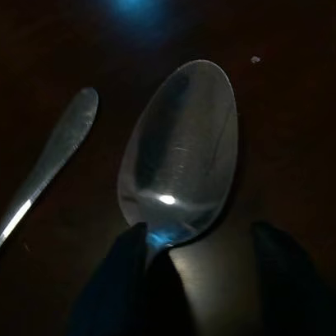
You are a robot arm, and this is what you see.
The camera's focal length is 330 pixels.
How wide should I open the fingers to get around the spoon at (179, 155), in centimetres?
4.1 centimetres, roughly.
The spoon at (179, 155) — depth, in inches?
4.6 inches from the camera.
